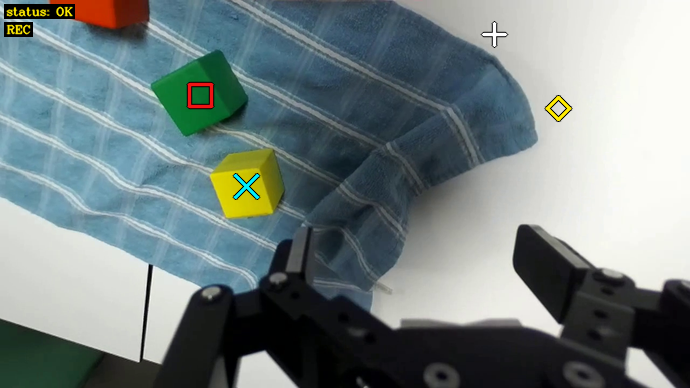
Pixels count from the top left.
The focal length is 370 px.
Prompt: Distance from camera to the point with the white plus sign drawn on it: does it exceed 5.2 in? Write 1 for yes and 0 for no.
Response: 1

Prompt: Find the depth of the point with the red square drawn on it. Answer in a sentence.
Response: The distance from the camera to the point with the red square drawn on it is 11.9 in.

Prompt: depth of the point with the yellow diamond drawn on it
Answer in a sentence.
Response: The camera's distance to the point with the yellow diamond drawn on it comes out to 12.9 in.

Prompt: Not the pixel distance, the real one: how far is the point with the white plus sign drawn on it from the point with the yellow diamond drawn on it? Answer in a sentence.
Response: The distance separating the point with the white plus sign drawn on it and the point with the yellow diamond drawn on it is roughly 3.5 in.

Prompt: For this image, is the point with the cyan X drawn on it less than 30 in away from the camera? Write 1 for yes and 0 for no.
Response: 1

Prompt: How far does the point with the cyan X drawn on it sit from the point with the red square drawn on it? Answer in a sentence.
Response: Measured point to point, the point with the red square drawn on it and the point with the cyan X drawn on it are 3.5 in apart.

